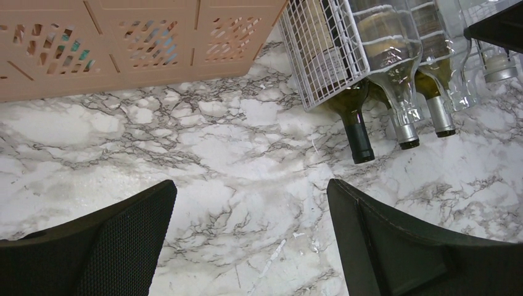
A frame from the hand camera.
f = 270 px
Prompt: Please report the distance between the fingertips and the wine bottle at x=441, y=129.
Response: Roughly 16.7 inches.

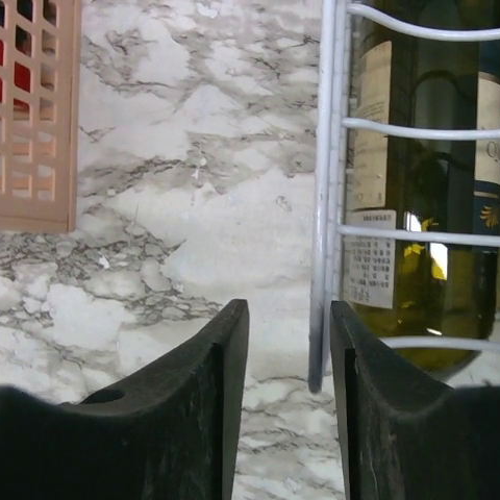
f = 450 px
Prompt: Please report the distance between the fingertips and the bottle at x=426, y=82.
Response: Roughly 5.0 inches.

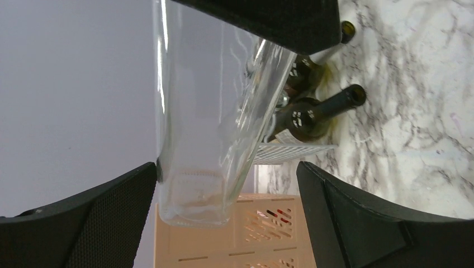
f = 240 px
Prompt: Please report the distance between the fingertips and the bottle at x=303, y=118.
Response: Roughly 9.7 inches.

